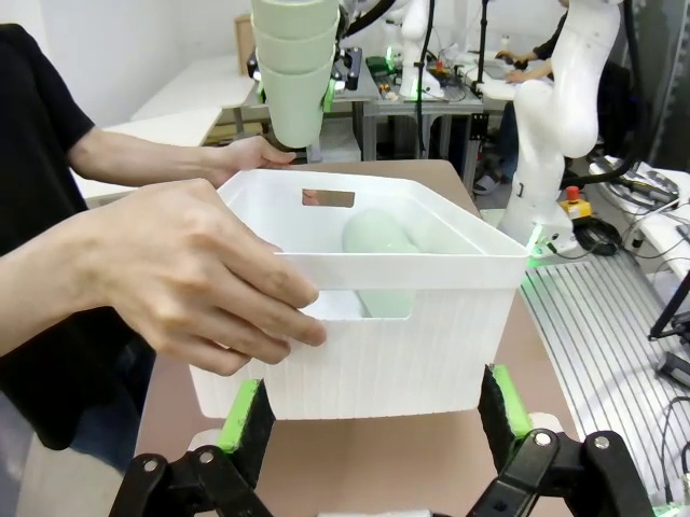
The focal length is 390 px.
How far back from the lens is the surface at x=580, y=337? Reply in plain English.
The z-distance from the camera to the surface at x=580, y=337 is 71.5 cm.

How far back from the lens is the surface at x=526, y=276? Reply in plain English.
The z-distance from the camera to the surface at x=526, y=276 is 84.8 cm.

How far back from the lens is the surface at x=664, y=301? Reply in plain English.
The z-distance from the camera to the surface at x=664, y=301 is 78.8 cm.

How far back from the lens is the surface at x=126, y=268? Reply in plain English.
The z-distance from the camera to the surface at x=126, y=268 is 16.7 cm.

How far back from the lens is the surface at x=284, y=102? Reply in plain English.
The z-distance from the camera to the surface at x=284, y=102 is 41.3 cm.

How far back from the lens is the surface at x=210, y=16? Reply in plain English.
The z-distance from the camera to the surface at x=210, y=16 is 265.6 cm.

